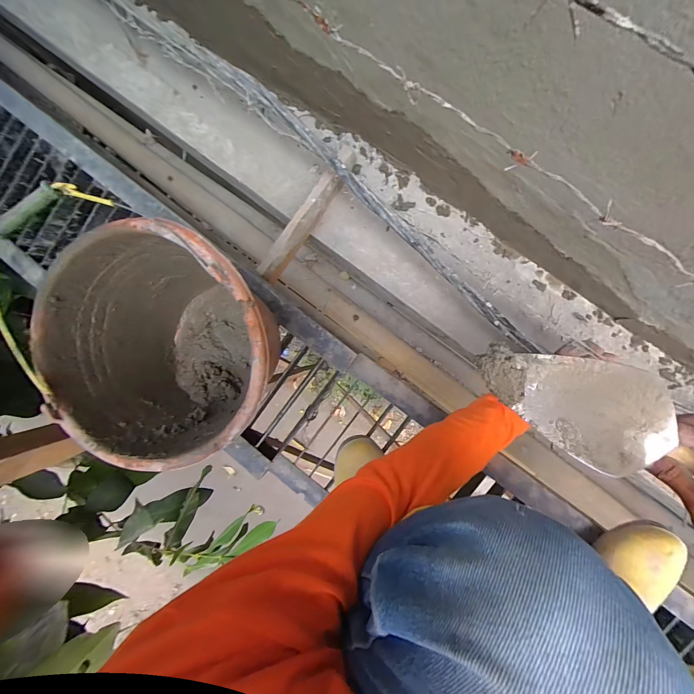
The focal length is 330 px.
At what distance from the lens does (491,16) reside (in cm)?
27.9

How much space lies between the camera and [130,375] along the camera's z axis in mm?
507

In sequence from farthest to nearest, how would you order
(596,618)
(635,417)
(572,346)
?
(572,346) → (635,417) → (596,618)

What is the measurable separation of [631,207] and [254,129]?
0.655m

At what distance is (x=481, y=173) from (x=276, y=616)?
0.571 m

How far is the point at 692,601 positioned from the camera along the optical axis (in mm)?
480

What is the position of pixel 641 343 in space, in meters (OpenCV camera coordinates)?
(0.524, -0.006, 0.578)

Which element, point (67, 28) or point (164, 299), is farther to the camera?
point (67, 28)

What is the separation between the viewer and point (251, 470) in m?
0.530

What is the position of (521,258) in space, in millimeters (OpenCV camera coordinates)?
(323, -164, 601)

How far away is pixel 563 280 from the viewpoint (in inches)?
23.41

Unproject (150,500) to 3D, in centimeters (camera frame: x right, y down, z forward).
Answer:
(-50.1, 39.1, 83.1)

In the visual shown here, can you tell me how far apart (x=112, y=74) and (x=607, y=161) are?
3.170 feet

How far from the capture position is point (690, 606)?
0.481m

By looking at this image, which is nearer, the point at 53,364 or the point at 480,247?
the point at 53,364

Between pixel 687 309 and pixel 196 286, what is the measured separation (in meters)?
0.741

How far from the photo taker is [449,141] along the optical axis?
0.472m

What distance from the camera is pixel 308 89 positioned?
0.586 meters

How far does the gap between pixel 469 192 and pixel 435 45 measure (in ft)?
0.849

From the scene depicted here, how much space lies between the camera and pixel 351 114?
58.2 cm

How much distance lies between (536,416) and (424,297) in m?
0.386

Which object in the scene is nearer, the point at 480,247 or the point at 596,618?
the point at 596,618

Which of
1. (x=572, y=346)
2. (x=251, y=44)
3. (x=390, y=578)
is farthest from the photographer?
(x=251, y=44)
